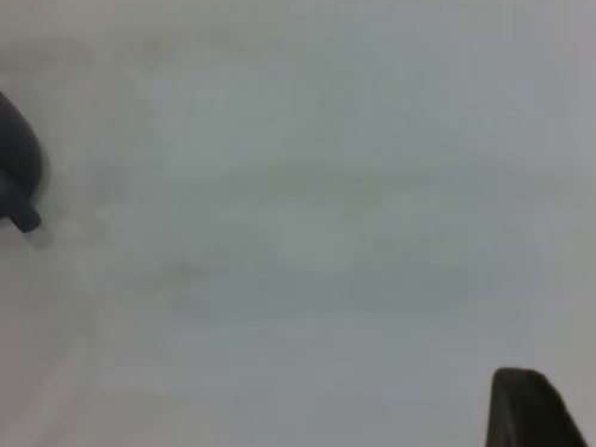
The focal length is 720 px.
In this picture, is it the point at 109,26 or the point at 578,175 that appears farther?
the point at 109,26

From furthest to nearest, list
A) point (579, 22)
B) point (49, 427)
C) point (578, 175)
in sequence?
1. point (579, 22)
2. point (578, 175)
3. point (49, 427)

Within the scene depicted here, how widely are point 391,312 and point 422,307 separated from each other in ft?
0.072

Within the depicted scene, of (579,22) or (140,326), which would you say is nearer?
(140,326)

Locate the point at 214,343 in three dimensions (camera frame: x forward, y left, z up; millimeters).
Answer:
(491, 56, -81)

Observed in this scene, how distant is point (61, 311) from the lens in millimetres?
504

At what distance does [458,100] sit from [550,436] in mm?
513

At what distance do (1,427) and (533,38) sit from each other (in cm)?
50.4

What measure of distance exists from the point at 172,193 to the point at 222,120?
7.6cm

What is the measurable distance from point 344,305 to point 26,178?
24.8 centimetres

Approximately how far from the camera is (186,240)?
529 millimetres

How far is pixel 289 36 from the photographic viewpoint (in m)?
0.621

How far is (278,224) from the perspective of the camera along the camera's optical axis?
53.5cm

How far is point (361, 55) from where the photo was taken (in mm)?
610

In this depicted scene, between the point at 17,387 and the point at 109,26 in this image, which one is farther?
the point at 109,26

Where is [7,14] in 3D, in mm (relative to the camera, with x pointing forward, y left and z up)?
(636, 252, 181)

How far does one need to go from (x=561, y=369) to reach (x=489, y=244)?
0.099 meters

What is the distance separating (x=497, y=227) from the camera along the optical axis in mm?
531

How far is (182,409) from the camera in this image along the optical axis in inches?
18.53

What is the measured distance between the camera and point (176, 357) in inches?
19.18

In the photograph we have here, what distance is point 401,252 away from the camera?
1.715 feet

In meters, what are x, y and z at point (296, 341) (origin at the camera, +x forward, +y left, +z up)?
(0.492, 0.001, -0.080)

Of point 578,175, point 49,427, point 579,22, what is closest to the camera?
point 49,427
